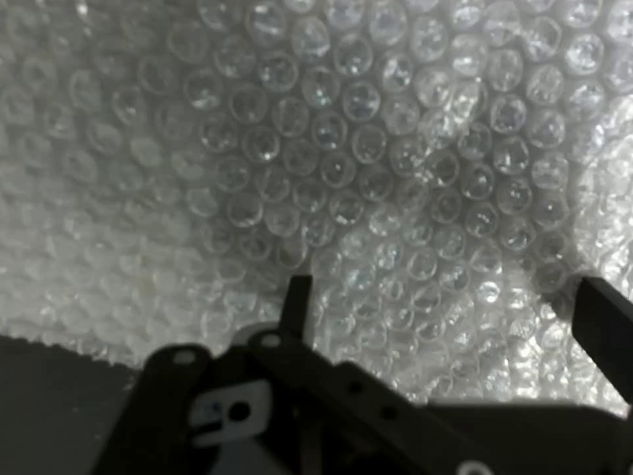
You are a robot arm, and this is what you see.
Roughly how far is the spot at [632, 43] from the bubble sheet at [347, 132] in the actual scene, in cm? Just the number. 8.2
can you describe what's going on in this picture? a black gripper reaches in from the bottom and right edges, with its jaws apart. clear bubble wrap fills most of the view, shiny in places and a bit shadowed near the middle. there's a dark grey area in the lower left corner.
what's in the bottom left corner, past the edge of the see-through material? a plain dark grey surface.
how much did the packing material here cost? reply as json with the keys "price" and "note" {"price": null, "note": "can't tell the price from a photo"}
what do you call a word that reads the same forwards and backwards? a palindrome
